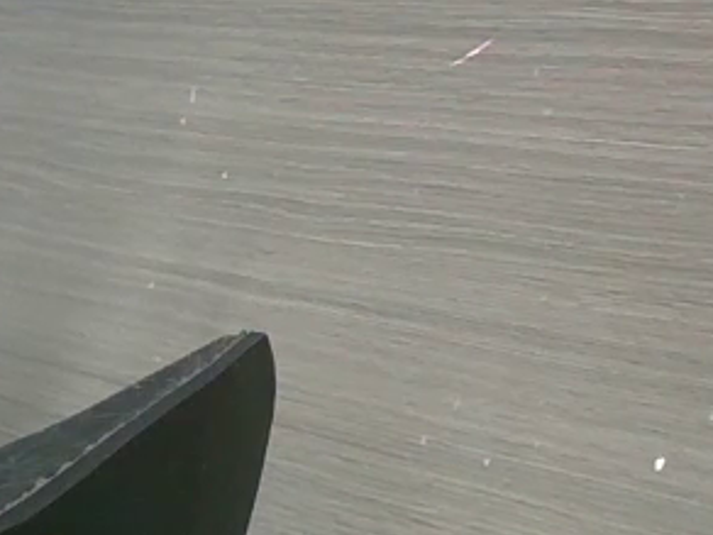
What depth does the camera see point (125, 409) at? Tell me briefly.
The estimated depth of point (125, 409) from the camera is 4.9 inches.
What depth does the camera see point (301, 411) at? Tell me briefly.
The estimated depth of point (301, 411) from the camera is 20.9 inches.
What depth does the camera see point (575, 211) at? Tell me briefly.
The estimated depth of point (575, 211) from the camera is 19.2 inches.
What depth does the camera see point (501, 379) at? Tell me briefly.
The estimated depth of point (501, 379) from the camera is 18.8 inches.
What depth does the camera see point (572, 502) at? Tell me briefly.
The estimated depth of point (572, 502) from the camera is 17.3 inches.
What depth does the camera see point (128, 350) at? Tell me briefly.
The estimated depth of point (128, 350) from the camera is 24.0 inches.
